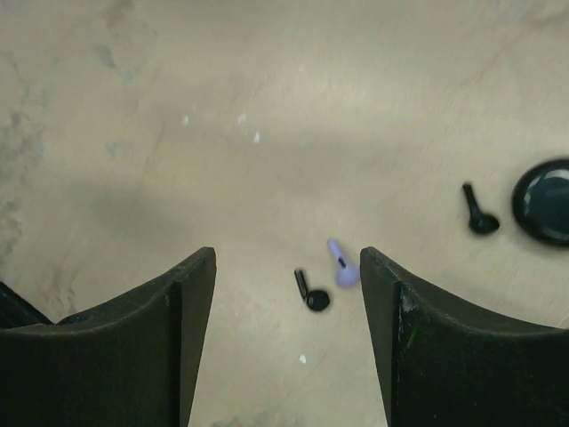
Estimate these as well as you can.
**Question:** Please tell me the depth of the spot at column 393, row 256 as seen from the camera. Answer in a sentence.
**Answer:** From where the picture was taken, the spot at column 393, row 256 is about 22.5 centimetres away.

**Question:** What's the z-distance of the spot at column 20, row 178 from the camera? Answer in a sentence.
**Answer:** Along the camera's viewing axis, the spot at column 20, row 178 is 37.1 centimetres out.

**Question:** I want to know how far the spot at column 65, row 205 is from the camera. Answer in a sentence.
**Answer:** From the lens, the spot at column 65, row 205 is about 34.1 centimetres away.

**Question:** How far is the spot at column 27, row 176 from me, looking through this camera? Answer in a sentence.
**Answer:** Measured from the camera, the spot at column 27, row 176 is 36.7 centimetres away.

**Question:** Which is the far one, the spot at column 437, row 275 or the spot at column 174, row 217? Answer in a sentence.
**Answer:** Comparing the spot at column 437, row 275 with the spot at column 174, row 217, the object at greater depth is the spot at column 174, row 217.

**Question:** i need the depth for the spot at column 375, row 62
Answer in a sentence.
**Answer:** The spot at column 375, row 62 lies at roughly 23.9 centimetres from the camera.

